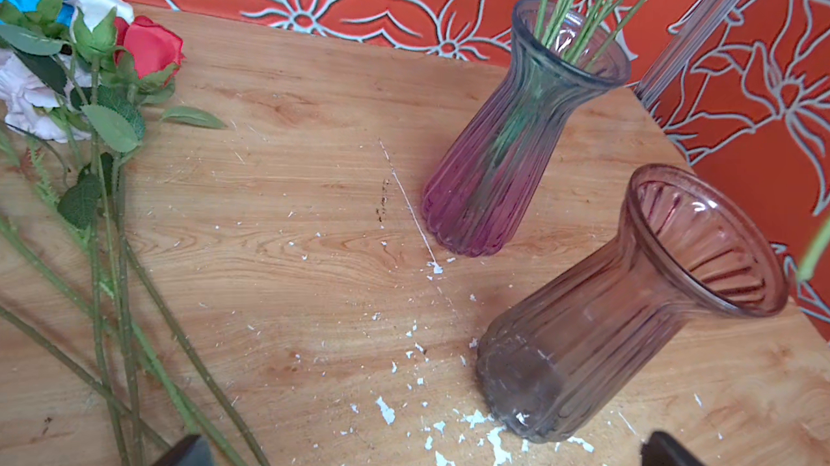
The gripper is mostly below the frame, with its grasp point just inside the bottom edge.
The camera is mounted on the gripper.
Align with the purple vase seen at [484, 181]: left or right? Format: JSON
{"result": "right"}
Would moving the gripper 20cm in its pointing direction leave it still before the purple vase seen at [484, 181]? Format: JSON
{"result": true}
